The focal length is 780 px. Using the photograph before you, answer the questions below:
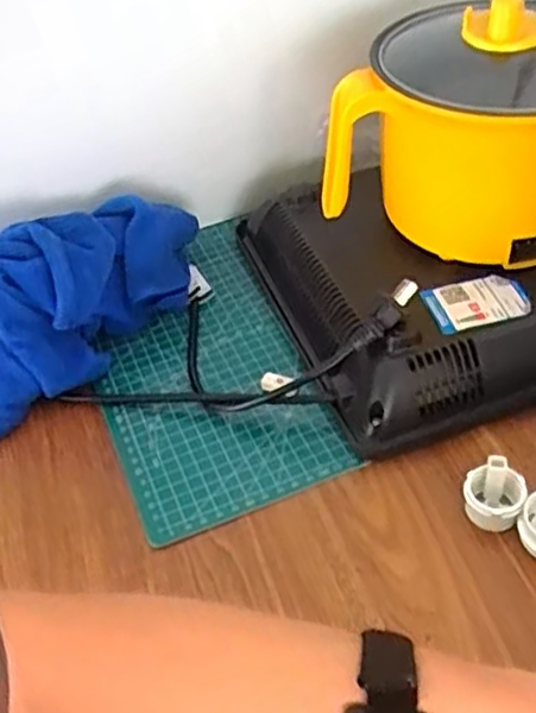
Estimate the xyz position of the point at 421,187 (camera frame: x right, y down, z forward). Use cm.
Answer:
(10.3, -11.4, 51.7)

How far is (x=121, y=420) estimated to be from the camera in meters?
0.541

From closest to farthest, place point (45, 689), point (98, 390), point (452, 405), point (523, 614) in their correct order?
point (45, 689) → point (523, 614) → point (452, 405) → point (98, 390)

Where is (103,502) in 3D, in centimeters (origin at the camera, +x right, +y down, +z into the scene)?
(-10.4, 9.3, 50.1)

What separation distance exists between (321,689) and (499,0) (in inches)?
15.95

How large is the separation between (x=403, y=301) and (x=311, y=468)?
0.398 ft

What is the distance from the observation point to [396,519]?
18.48 inches

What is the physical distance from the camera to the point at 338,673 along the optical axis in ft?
1.039

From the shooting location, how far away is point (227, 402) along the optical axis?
20.98 inches

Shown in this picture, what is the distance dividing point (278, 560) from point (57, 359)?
0.218 meters

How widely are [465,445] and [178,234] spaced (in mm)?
285

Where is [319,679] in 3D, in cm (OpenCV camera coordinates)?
(2.1, 12.9, 31.5)

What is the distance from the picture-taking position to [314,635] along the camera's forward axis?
331 mm

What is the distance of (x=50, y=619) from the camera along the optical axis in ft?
1.047

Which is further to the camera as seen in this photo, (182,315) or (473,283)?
(182,315)

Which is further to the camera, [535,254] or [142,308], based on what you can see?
[142,308]

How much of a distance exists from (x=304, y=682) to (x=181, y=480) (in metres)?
0.208

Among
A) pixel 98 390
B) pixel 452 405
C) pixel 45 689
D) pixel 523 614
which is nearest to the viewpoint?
pixel 45 689

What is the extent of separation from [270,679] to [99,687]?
6.7 centimetres

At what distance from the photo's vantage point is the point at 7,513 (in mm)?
503

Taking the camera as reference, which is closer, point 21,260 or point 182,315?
point 21,260

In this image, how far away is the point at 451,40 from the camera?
0.537 metres

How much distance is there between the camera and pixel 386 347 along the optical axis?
0.487 meters
